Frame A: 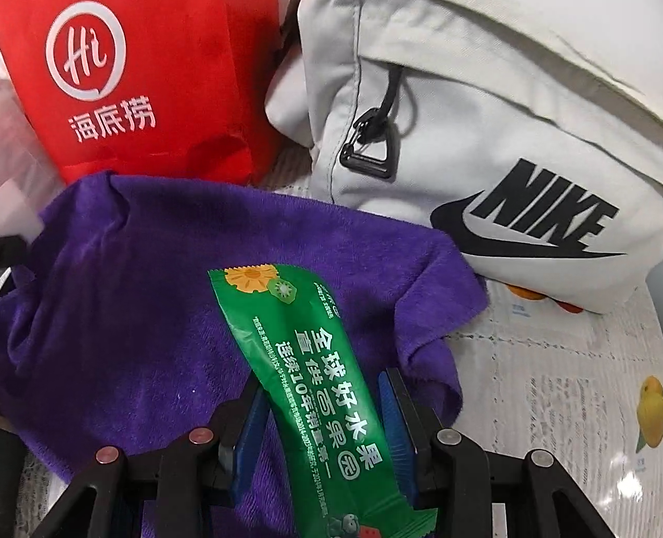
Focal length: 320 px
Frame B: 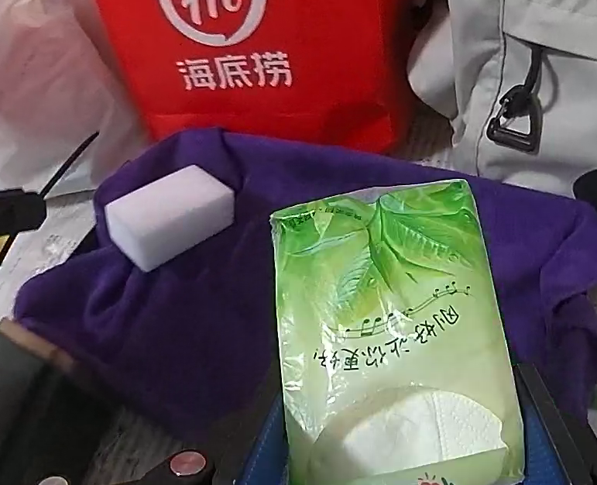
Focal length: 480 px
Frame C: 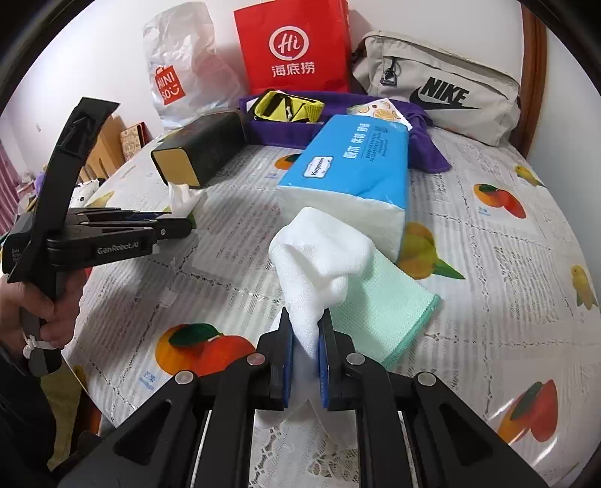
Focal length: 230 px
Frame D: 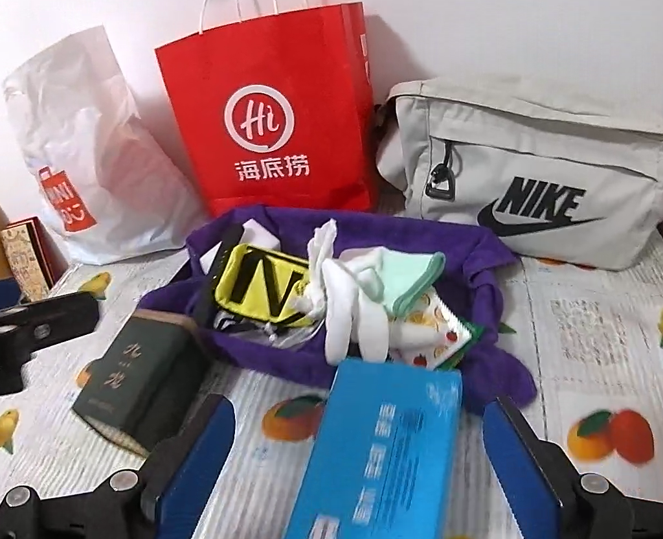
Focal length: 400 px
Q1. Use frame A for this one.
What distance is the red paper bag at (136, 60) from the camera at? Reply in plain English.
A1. The camera sees the red paper bag at (136, 60) at a depth of 15.1 cm.

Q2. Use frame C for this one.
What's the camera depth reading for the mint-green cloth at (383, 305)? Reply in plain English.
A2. Along the camera's viewing axis, the mint-green cloth at (383, 305) is 12.6 cm out.

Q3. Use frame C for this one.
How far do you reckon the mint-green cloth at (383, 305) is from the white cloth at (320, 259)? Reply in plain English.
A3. The mint-green cloth at (383, 305) and the white cloth at (320, 259) are 4.5 cm apart.

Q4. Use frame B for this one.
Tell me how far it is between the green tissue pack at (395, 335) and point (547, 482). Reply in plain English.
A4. The vector from the green tissue pack at (395, 335) to point (547, 482) has a length of 4.3 cm.

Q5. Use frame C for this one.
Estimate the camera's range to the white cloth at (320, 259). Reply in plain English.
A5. Measured from the camera, the white cloth at (320, 259) is 13.1 cm away.

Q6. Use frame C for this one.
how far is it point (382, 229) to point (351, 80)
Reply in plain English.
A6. As the crow flies, point (382, 229) to point (351, 80) is 44.1 cm.

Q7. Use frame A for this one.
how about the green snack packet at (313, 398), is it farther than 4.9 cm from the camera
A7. yes

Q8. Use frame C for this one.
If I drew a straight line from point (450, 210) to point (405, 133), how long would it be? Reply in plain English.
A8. Point (405, 133) lies at a distance from point (450, 210) of about 8.8 cm.

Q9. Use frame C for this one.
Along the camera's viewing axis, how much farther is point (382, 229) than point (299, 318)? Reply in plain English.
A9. From the camera, point (382, 229) is more distant than point (299, 318) by 4.0 cm.

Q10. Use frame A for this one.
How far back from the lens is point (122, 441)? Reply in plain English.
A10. Point (122, 441) lies at roughly 13.5 cm from the camera.

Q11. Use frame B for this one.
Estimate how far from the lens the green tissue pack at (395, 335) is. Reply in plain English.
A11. Looking through the camera, the green tissue pack at (395, 335) is about 9.7 cm away.

